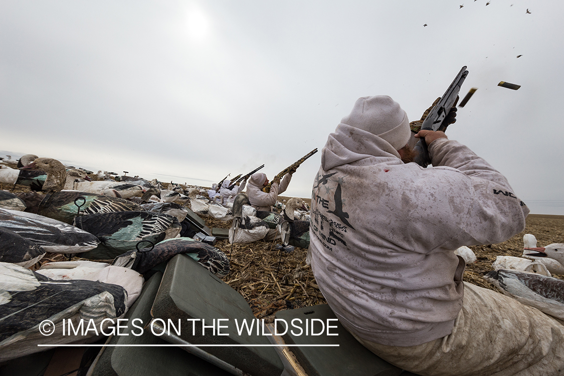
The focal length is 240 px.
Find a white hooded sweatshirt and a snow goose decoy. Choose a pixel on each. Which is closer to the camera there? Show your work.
White hooded sweatshirt: at (402, 233), depth ≈ 69.7 cm
Snow goose decoy: at (74, 204), depth ≈ 138.6 cm
Compare the depths: 69.7 < 138.6
Answer: white hooded sweatshirt
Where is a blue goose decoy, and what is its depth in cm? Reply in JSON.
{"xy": [172, 249], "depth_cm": 92.8}
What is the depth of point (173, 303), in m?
0.629
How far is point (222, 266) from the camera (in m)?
1.120
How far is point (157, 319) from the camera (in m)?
0.630
